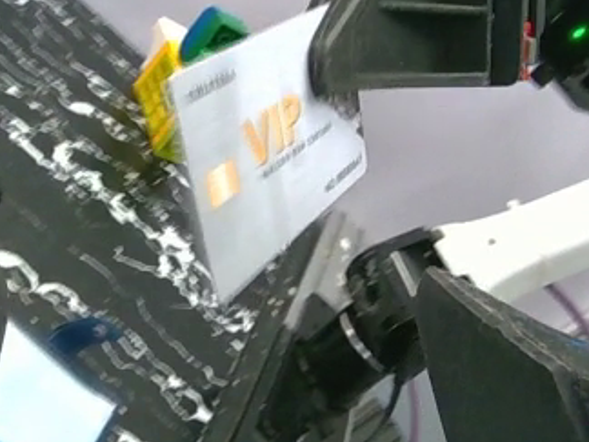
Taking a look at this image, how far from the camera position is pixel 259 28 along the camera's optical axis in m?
0.771

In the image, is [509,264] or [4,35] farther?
[4,35]

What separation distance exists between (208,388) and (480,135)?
1.433 feet

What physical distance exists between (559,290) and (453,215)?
145mm

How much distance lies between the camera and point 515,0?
0.237 meters

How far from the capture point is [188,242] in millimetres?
602

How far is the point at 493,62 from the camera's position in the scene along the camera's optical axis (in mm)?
243

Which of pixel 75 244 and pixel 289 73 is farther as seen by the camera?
pixel 75 244

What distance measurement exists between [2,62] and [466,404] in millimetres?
566

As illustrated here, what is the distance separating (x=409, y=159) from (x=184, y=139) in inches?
26.89

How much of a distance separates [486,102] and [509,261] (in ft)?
0.962

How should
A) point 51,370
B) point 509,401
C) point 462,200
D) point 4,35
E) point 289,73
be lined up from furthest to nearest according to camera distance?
point 462,200 > point 4,35 > point 51,370 > point 289,73 > point 509,401

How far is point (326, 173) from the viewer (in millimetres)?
199

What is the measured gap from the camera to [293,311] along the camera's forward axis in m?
0.642

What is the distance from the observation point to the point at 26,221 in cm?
48.1

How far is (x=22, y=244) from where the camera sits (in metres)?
0.464

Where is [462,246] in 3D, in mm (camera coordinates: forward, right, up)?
(530, 120, -18)

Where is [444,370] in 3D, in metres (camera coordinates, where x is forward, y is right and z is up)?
(0.137, 0.028, -0.028)

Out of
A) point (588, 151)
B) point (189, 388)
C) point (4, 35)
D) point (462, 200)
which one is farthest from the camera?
point (462, 200)

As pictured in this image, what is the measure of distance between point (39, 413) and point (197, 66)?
290 mm

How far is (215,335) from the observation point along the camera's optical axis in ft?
1.791

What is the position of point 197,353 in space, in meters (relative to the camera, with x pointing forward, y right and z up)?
(0.517, -0.071, -0.096)

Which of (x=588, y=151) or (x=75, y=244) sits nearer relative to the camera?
(x=75, y=244)
